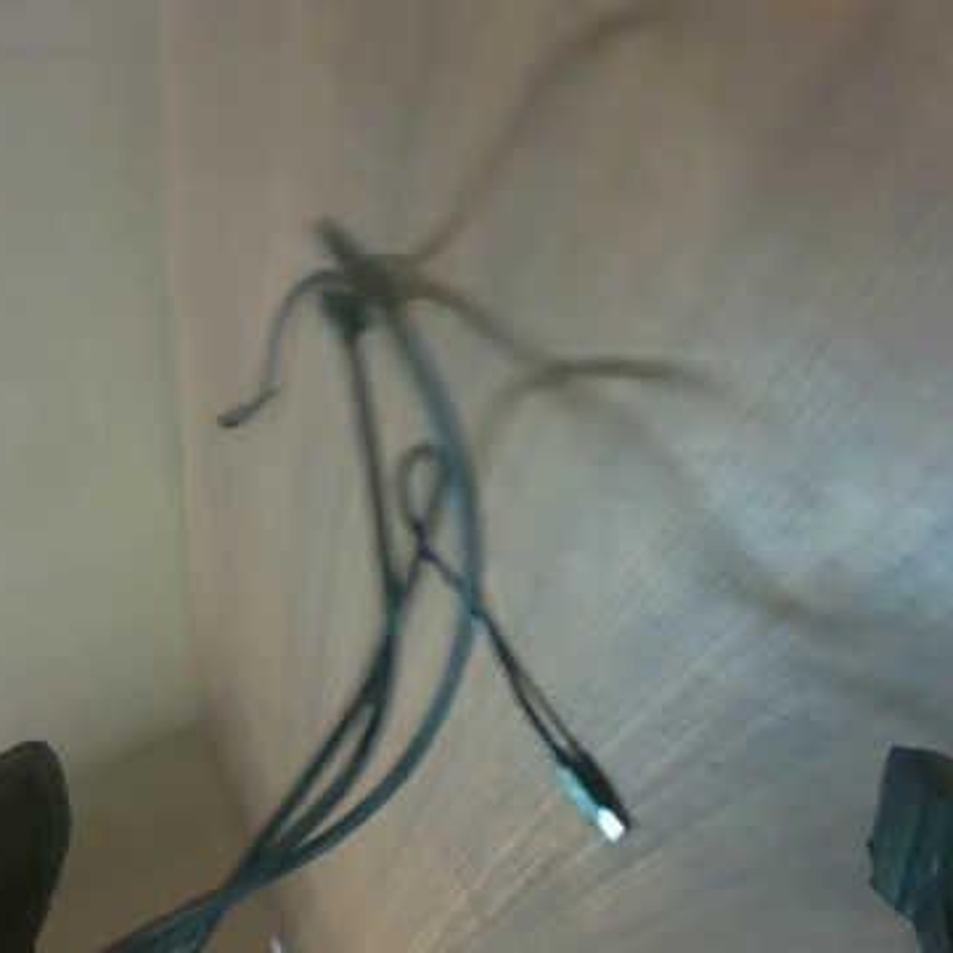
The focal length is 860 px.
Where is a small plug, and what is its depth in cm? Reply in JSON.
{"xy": [583, 779], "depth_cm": 24.5}
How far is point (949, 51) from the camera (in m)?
0.109
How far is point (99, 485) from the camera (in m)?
0.637
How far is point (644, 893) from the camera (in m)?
0.233
